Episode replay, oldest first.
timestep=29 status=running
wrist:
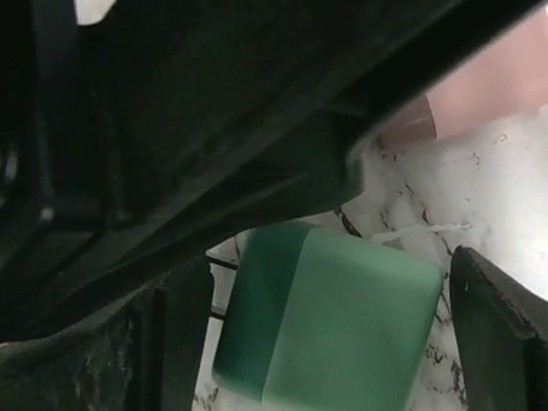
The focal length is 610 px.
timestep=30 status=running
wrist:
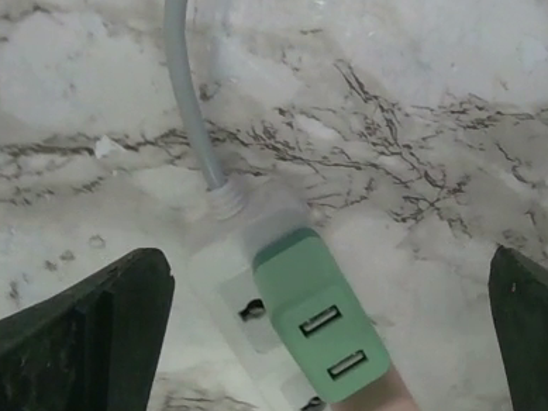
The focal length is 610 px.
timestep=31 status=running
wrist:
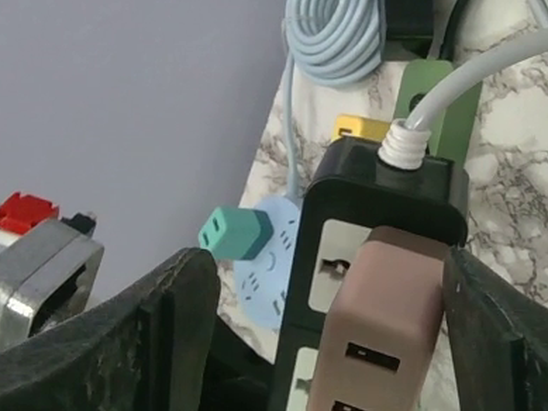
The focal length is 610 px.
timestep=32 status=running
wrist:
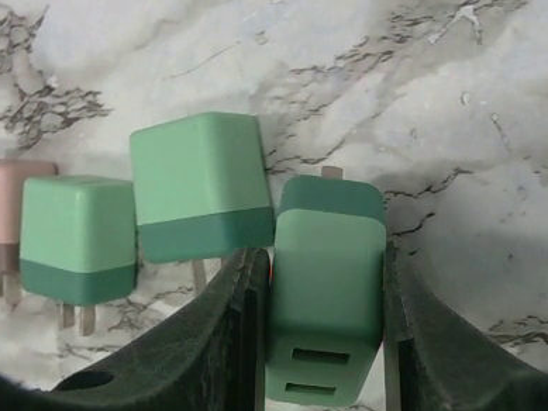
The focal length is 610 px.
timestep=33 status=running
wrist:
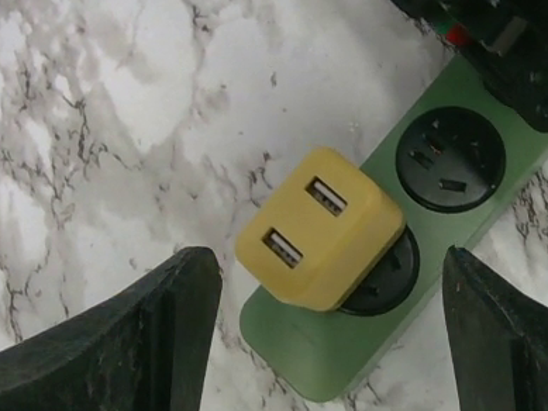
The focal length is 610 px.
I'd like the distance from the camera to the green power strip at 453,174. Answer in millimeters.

Around 200 mm

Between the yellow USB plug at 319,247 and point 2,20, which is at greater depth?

Point 2,20

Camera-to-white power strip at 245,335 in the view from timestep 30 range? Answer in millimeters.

Around 231 mm

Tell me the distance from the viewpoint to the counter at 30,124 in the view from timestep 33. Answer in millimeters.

Around 290 mm

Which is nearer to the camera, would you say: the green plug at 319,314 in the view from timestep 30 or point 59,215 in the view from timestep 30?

The green plug at 319,314 in the view from timestep 30

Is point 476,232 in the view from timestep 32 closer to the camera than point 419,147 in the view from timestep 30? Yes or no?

Yes

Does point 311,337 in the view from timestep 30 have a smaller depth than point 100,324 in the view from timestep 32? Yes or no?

Yes

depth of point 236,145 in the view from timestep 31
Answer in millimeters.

Around 628 mm

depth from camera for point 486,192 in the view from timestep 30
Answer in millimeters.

Around 263 mm

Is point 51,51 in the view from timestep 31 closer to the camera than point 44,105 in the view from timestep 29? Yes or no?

No

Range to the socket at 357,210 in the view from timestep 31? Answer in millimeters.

Around 175 mm

